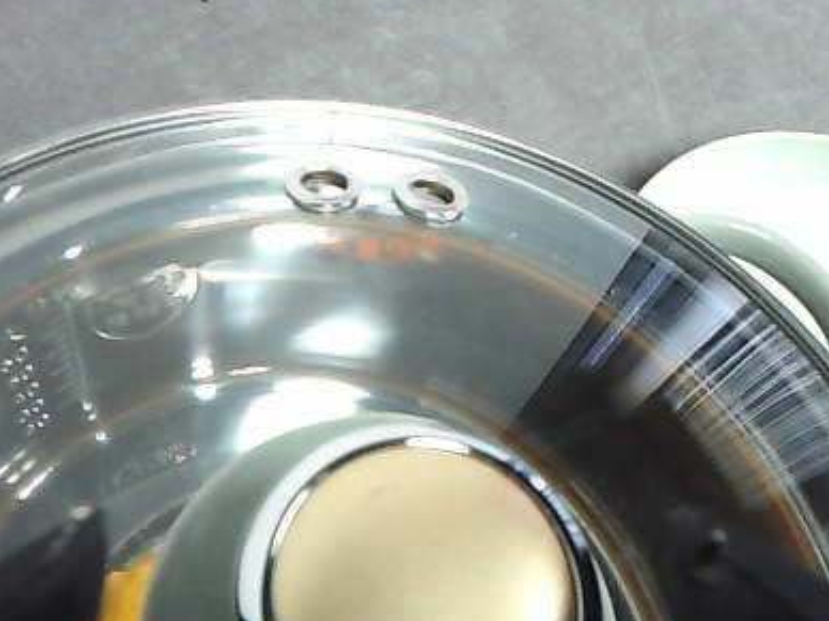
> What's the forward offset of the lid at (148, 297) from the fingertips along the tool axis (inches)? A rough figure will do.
Approx. 3in
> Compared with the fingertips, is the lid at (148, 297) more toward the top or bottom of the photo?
Top
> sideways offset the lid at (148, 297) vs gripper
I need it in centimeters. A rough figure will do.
Left by 5cm
